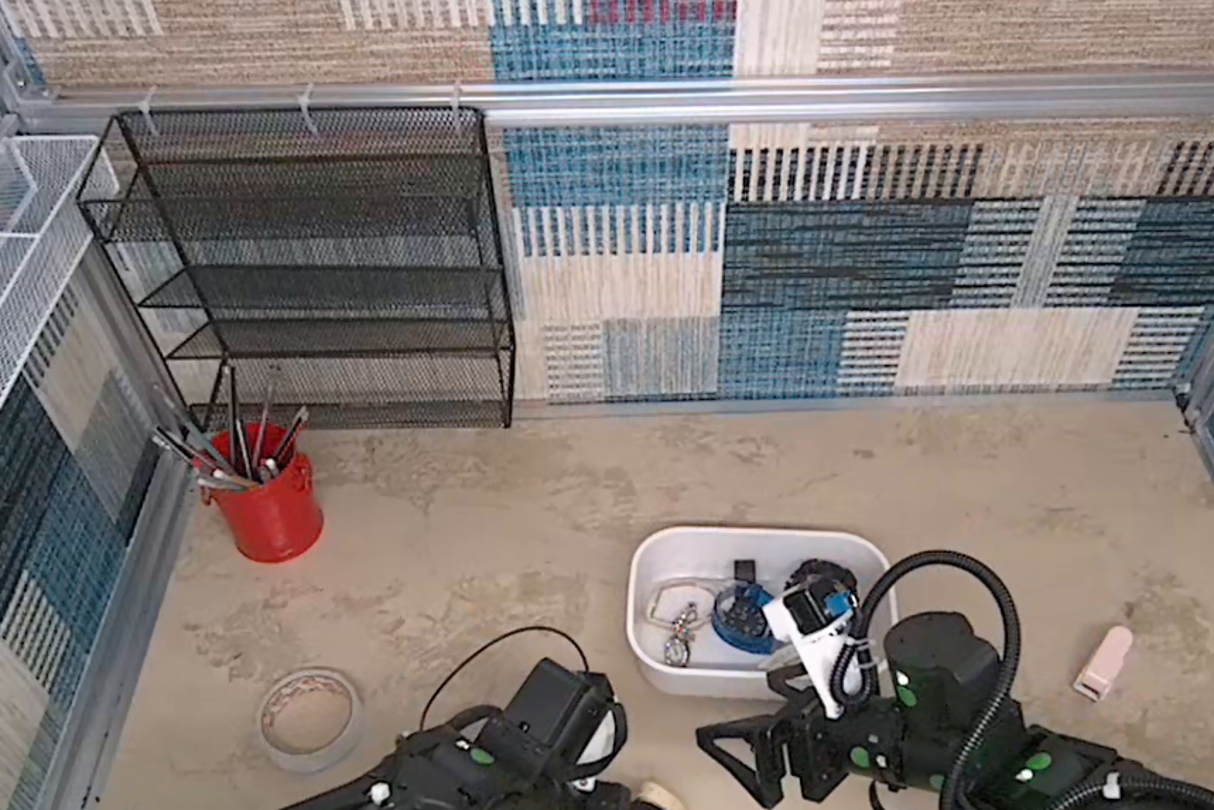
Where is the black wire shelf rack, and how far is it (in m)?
(383, 293), 1.155 m
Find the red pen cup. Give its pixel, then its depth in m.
(276, 518), 1.096 m
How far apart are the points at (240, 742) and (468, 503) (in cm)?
33.2
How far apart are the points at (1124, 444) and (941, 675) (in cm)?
68.0
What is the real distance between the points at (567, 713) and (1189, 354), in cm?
90.2
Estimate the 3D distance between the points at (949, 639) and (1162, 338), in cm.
73.0
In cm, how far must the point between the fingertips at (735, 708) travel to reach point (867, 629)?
14.7
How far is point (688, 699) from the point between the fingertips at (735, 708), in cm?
16.7
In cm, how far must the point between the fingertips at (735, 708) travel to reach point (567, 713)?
17.5
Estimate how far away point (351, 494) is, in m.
1.168
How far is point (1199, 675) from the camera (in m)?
1.011
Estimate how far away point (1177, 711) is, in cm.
98.7
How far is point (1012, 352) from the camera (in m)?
1.236
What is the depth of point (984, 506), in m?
1.144
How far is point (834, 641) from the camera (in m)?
0.744
